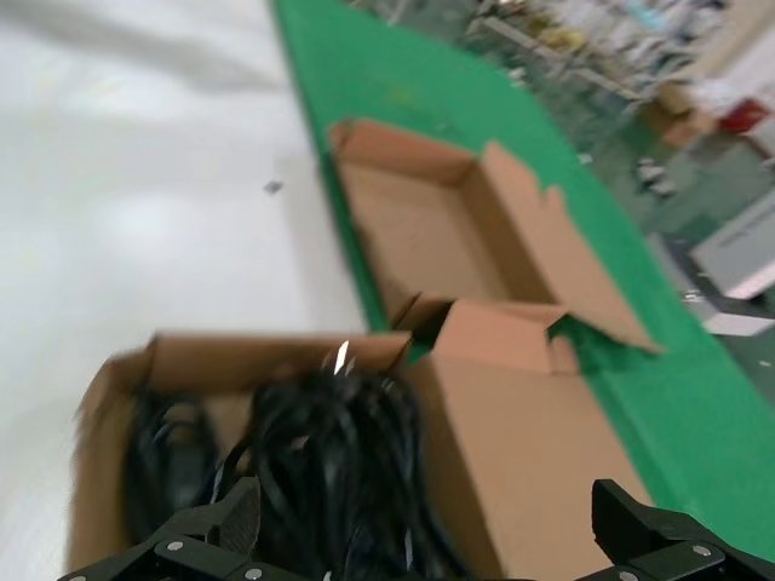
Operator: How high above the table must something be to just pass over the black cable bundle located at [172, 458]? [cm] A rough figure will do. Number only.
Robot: 3
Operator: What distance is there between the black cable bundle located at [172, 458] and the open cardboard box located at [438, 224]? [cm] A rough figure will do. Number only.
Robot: 39
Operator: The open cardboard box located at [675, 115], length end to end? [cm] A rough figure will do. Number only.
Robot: 65
